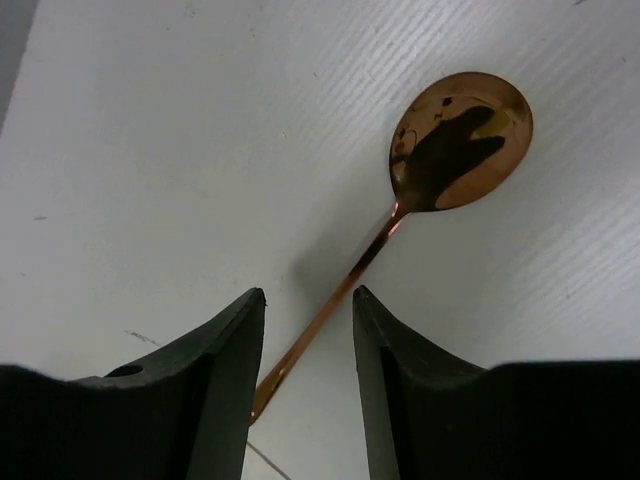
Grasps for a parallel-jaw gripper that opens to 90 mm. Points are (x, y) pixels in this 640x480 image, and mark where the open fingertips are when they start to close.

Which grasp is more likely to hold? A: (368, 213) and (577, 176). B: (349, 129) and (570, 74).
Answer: B

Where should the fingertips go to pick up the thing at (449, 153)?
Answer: [[444, 36], [478, 232]]

